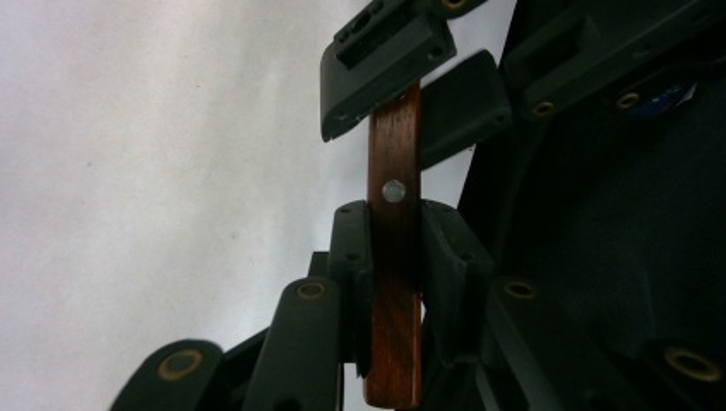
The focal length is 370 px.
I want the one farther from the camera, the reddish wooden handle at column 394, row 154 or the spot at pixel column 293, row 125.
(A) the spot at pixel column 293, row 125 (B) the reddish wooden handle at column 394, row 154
(A) the spot at pixel column 293, row 125
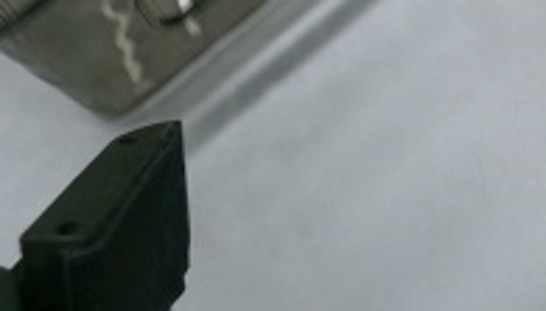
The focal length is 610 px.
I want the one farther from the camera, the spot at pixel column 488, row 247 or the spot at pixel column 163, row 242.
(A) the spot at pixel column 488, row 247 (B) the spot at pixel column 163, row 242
(A) the spot at pixel column 488, row 247
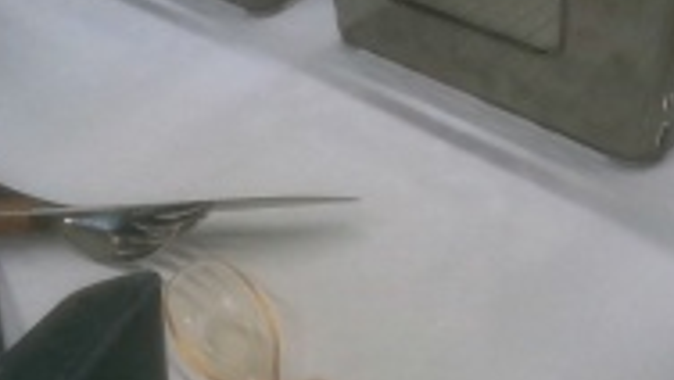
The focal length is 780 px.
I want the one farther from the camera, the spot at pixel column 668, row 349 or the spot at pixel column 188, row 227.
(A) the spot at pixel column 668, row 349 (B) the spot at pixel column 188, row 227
(B) the spot at pixel column 188, row 227
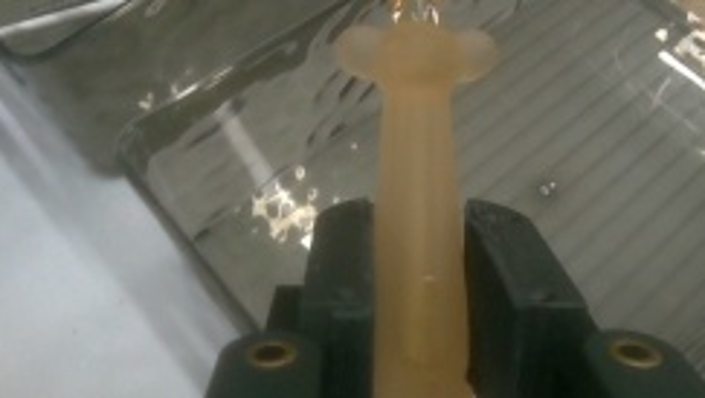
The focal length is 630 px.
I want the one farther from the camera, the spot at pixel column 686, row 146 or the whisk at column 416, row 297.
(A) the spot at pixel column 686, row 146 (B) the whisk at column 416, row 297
(A) the spot at pixel column 686, row 146
